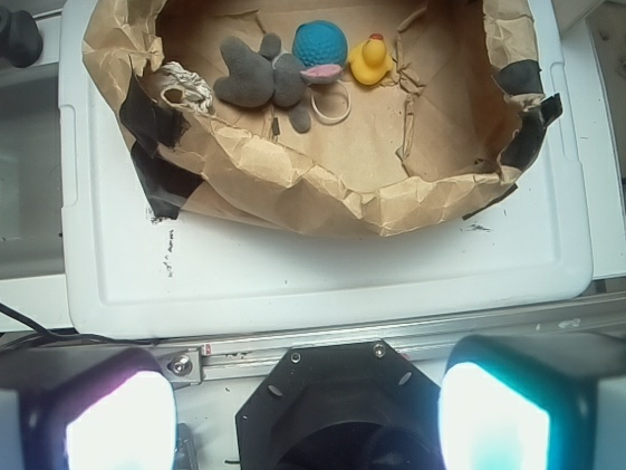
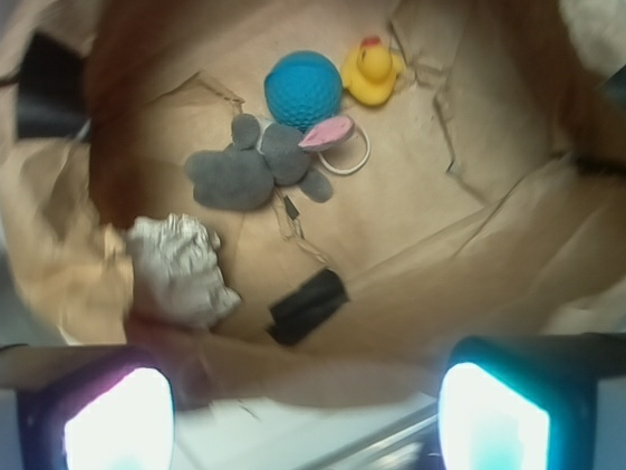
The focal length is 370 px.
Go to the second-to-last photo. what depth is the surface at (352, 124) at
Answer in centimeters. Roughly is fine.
Approx. 29 centimeters.

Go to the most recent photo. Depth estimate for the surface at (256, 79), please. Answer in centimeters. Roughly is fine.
Approx. 21 centimeters.

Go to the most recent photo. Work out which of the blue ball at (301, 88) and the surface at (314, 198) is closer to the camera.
The blue ball at (301, 88).

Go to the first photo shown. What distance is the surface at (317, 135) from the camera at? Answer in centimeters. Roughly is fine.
Approx. 29 centimeters.

